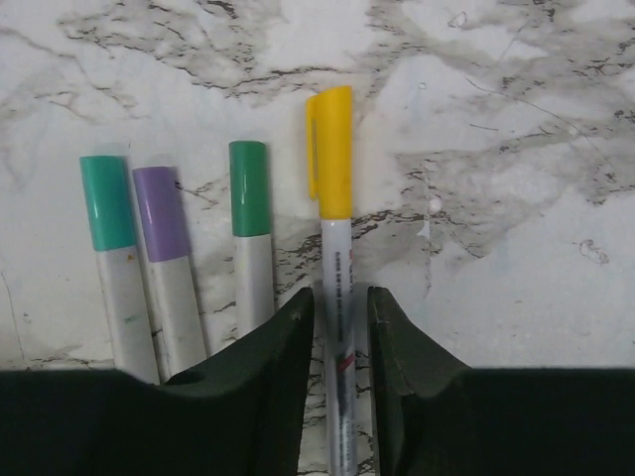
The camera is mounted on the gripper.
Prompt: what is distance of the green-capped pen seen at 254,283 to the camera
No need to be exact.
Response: ~15 centimeters

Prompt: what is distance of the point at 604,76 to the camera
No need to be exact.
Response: ~14 centimeters

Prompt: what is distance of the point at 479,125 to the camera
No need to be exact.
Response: ~14 centimeters

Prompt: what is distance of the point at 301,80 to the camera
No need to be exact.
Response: ~14 centimeters

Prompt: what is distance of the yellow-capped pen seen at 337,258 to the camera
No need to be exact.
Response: ~14 centimeters

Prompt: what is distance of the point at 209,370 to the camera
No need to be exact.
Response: ~8 centimeters

